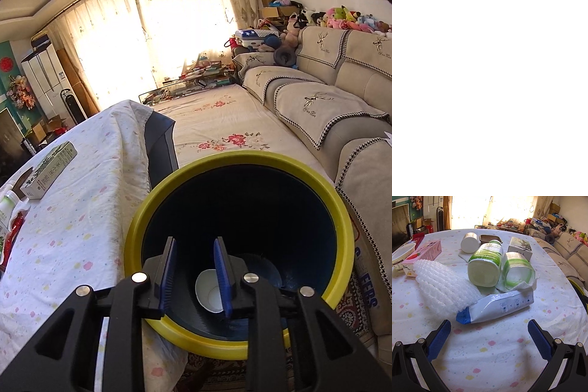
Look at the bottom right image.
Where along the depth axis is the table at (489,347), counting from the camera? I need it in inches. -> The camera is 4in from the table at (489,347).
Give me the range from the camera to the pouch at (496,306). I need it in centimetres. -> Its depth is about 12cm.
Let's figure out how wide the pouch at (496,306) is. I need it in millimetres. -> 34mm wide.
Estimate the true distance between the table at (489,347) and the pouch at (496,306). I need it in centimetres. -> Around 6cm, point to point.
